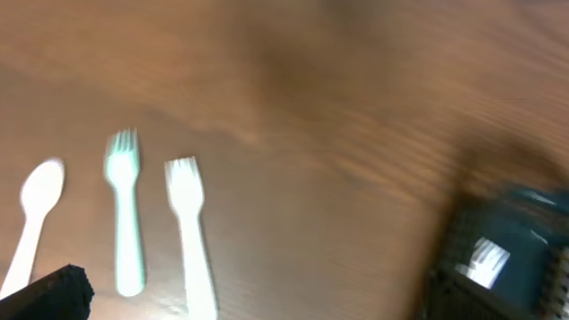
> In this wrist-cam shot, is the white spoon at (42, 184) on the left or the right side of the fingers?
left
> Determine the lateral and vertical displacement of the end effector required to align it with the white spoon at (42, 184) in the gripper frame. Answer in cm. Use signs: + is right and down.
(-21.0, 11.3)
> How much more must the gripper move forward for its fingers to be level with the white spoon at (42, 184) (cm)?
24.3
